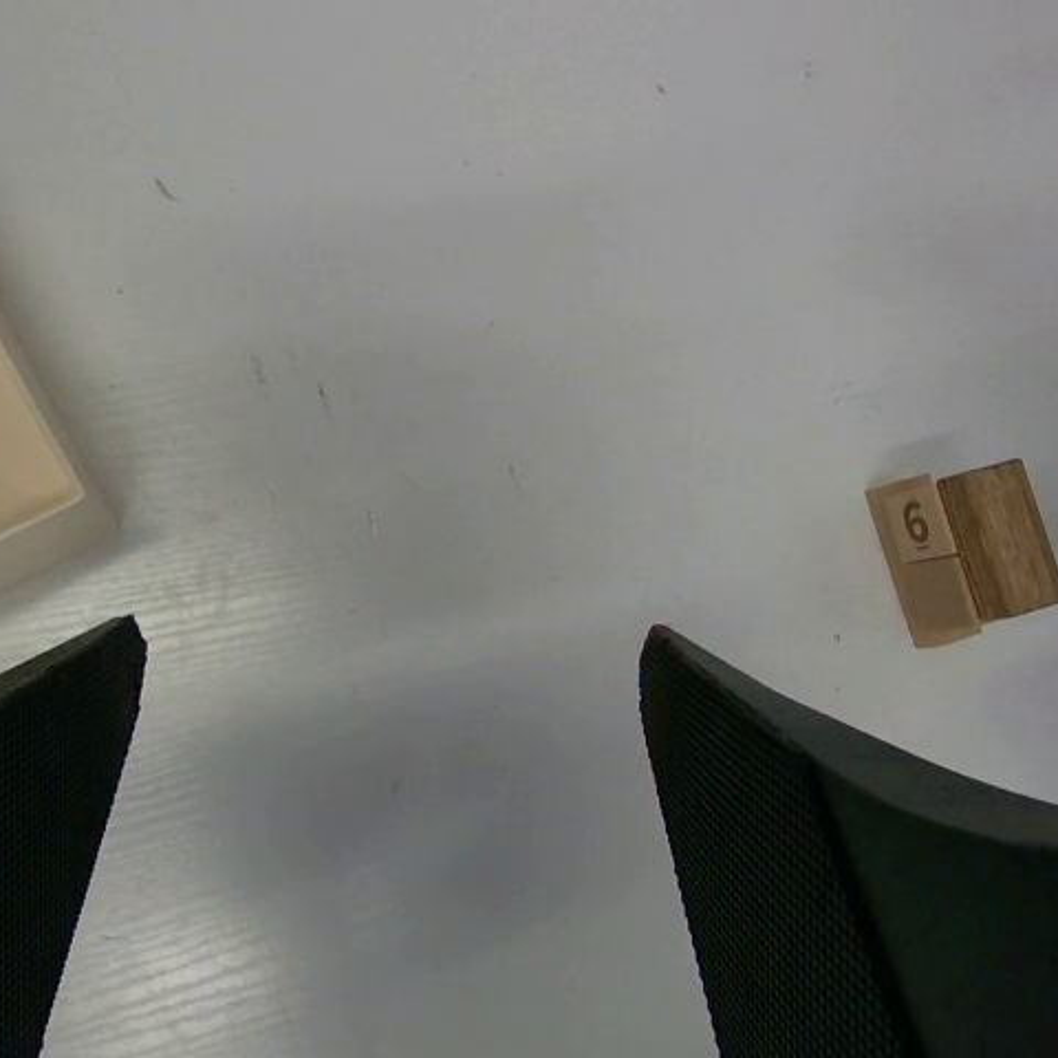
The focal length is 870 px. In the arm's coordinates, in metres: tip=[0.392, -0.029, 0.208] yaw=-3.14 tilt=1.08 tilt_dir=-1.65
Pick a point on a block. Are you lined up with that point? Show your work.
Block: pixel (992, 512)
Going straight down, the gripper lands at: (329, 674)
Error right in the image ≈ 0.254 m
Error up in the image ≈ 0.066 m
Image right, in the arm's axes = (cos(yaw), sin(yaw)) = (cos(-3.14), sin(-3.14)) = (-1.000, -0.002)
Image up, in the arm's axes = (-sin(yaw), cos(yaw)) = (0.002, -1.000)
Move = error right × image right + error up × image up = 0.254 × (-1.000, -0.002) + 0.066 × (0.002, -1.000) = (-0.254, -0.067) m
Target = tip + move = (0.392, -0.029) + (-0.254, -0.067) = (0.138, -0.096) m
Distance to move = √((-0.254)² + (-0.067)²) = 0.263 m
Lined up (within 0.02 m)? 0.263 ≥ 0.02, so no
